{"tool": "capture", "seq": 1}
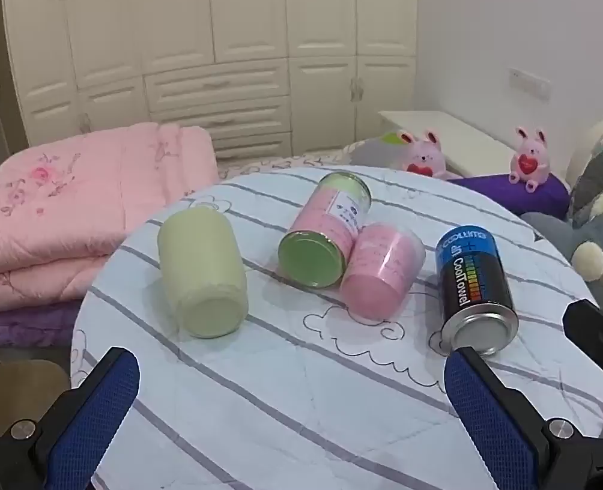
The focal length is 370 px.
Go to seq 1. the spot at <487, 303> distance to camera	9.8 inches.
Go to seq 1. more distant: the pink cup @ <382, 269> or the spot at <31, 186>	The spot at <31, 186>.
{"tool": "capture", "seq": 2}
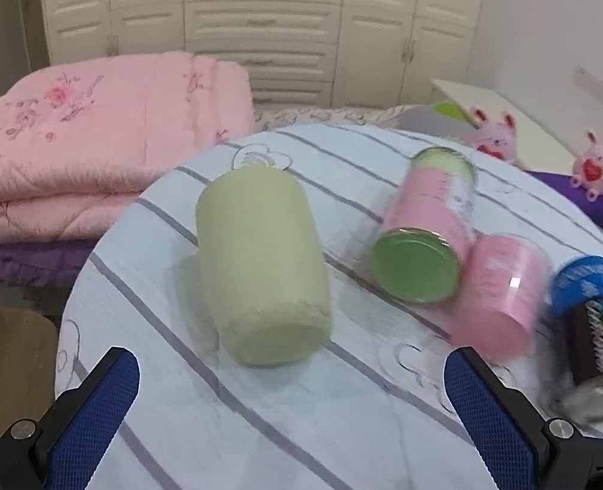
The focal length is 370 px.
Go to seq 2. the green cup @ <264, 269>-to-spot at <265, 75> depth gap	64.8 inches.
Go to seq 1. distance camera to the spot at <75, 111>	67.8 inches.
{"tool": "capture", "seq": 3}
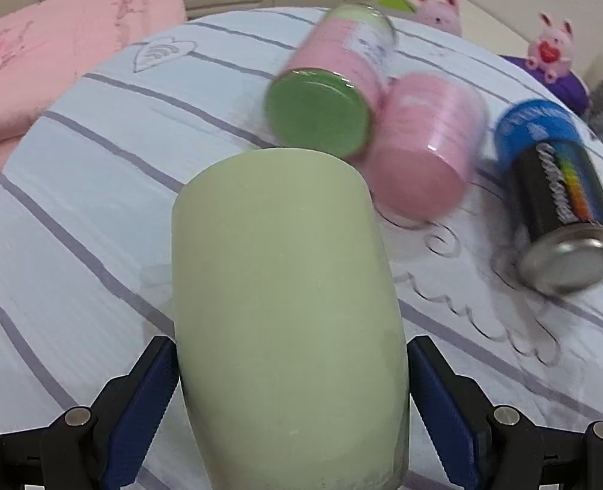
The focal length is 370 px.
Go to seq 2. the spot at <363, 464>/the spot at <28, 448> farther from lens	The spot at <363, 464>.
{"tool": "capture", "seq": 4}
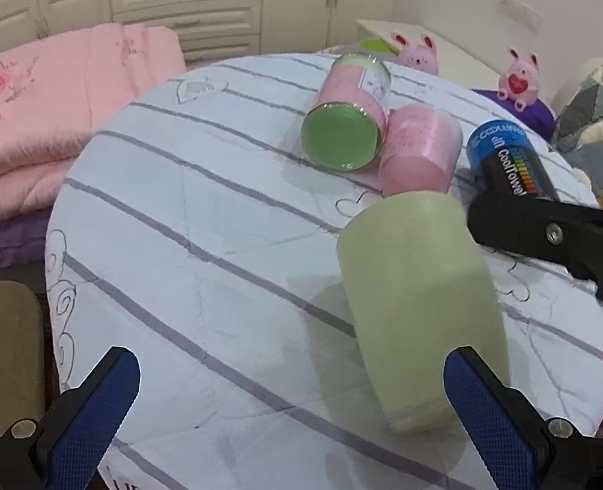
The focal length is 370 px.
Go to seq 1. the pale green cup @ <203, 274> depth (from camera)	11.5 inches.
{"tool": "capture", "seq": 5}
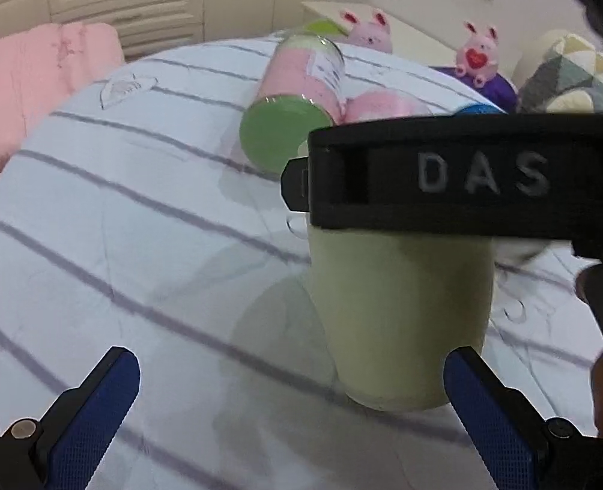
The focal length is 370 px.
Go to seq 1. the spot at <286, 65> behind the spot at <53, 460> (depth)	72.4 inches.
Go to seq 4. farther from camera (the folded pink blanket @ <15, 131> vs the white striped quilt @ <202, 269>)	The folded pink blanket.
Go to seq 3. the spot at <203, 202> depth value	4.3 inches.
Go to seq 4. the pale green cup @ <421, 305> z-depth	5.8 inches.
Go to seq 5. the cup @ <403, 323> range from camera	4.6 inches.
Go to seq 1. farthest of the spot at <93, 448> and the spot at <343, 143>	The spot at <343, 143>.
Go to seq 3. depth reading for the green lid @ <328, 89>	7.4 inches.
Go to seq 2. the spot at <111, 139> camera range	29.1 inches.
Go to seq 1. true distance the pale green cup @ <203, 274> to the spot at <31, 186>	40.7 inches.
